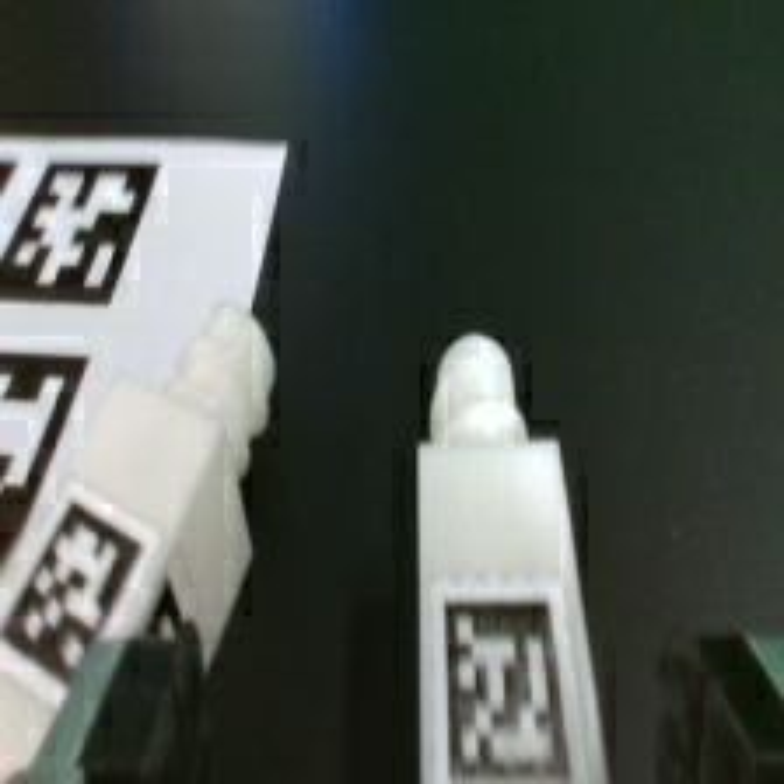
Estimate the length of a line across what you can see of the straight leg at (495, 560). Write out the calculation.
Real size ~ 3.0 cm
Endpoints: (418, 562), (575, 559)
Size in pixels = sqrt((575 - 418)**2 + (562 - 559)**2) = 157 px
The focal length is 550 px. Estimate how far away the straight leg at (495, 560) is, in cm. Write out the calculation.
Distance = focal length * real size / size in pixels = 550 * 3.0 / 157 = 10.5 cm
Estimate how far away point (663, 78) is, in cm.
23.7
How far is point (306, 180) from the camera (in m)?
0.215
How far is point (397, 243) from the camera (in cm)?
19.7
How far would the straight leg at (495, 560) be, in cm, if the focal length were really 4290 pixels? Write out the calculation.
Distance = focal length * real size / size in pixels = 4290 * 3.0 / 157 = 82.0 cm
